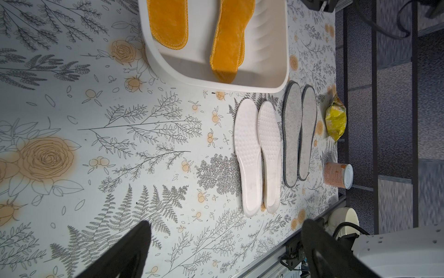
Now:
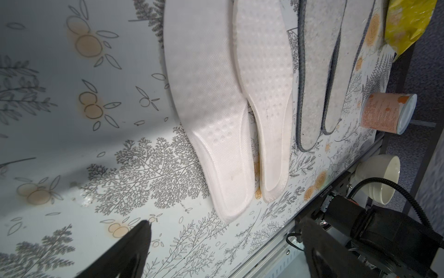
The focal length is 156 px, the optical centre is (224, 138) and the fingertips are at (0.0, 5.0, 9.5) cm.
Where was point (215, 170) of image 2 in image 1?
[244, 180]
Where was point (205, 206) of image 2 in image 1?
[236, 202]
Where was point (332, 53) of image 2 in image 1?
[298, 134]
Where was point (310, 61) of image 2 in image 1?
[288, 136]
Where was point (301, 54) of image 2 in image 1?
[284, 133]
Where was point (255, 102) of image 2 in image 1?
[264, 149]
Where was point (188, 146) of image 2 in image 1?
[234, 163]
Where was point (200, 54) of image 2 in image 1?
[245, 126]
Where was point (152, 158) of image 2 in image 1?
[221, 165]
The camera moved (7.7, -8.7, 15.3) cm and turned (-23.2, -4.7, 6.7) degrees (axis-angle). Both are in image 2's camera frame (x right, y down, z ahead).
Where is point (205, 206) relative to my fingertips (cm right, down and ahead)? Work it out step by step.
Same point in image 1: (236, 202)
Lens distortion: small
With the camera's turn undone = (236, 202) rotated by (23.2, 4.7, -6.7) degrees = (251, 134)
Shift in y = 134 − 206 = -72 px
Pixels from centre = 134 − 138 = -4 px
Depth = (focal length × move down − pixels from centre × move ahead) / shift = (156 × (-8.7) − (-4) × 15.3) / (-72) = (-1357.2 − (-61.2)) / (-72) = -1296 / (-72) = 18.0 cm
Right of the camera ≈ -2.1 cm
Down from the camera ≈ 7.4 cm
Offset = (right, down, depth) − fingertips = (-2.1, 7.4, 18.0) − (0.0, 5.0, 9.5) = (-2.1, 2.4, 8.5) cm
Is that point where the fingertips would close? no
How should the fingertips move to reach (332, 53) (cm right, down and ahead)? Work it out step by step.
Same point in image 1: (298, 134)
Lens distortion: small, but non-square pixels can throw off triangulation
Estimated depth ≈ 21.1 cm
Right of the camera ≈ 14.6 cm
Down from the camera ≈ -10.8 cm
Offset = (right, down, depth) − fingertips = (14.6, -10.8, 21.1) − (0.0, 5.0, 9.5) = (14.6, -15.8, 11.6) cm
Is that point where the fingertips would close? no
